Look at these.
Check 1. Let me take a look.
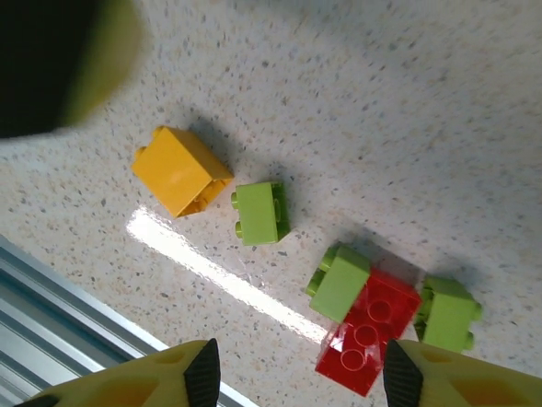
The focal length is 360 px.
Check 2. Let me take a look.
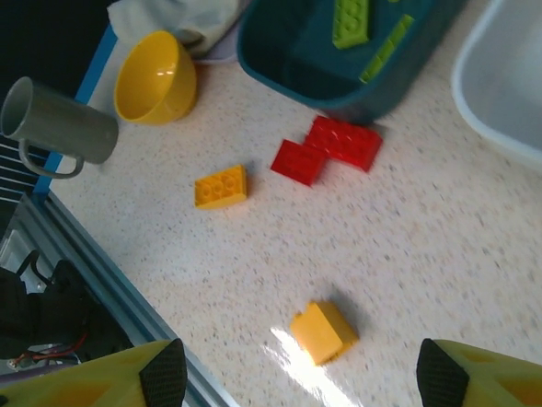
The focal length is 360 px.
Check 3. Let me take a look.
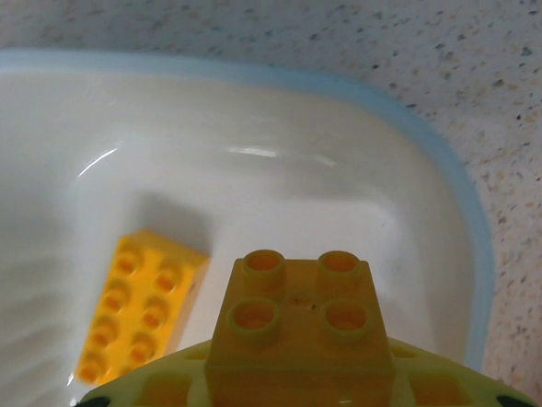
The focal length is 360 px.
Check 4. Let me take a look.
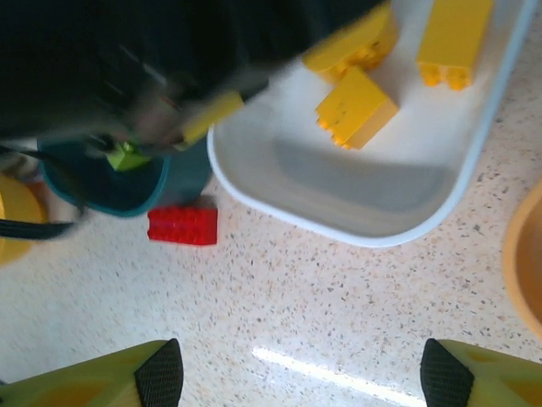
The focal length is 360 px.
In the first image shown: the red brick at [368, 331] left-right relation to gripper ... right
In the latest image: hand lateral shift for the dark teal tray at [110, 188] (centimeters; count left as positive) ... +18.5
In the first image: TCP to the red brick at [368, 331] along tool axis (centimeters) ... 7.9
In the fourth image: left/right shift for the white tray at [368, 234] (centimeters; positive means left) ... -3.8
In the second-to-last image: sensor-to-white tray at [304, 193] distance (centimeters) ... 14.6
